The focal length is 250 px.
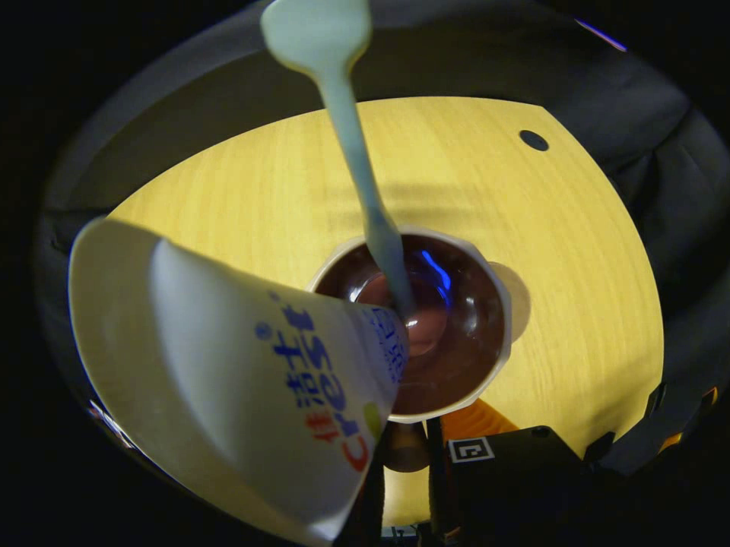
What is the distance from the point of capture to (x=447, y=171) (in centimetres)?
24.8

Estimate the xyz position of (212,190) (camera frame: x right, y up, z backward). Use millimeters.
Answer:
(-241, 141, -301)

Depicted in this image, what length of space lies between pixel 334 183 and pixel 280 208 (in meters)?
0.073

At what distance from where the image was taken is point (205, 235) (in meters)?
0.283

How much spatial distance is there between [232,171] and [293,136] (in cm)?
10.9

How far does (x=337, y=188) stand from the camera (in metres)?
0.269

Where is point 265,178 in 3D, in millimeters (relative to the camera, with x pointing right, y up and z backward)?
(-142, 144, -292)

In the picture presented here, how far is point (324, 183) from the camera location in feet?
0.896

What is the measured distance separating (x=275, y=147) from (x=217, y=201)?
0.397 ft

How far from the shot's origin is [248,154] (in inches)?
12.01

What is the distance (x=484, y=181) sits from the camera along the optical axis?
241 millimetres

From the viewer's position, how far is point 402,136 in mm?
265

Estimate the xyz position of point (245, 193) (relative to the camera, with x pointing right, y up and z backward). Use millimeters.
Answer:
(-170, 123, -292)

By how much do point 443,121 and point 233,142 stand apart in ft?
1.139

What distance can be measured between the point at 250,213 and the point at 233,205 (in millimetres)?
41

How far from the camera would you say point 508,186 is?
0.779 ft

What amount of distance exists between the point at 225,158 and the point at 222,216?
5.14 inches

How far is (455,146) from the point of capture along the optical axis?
0.836ft
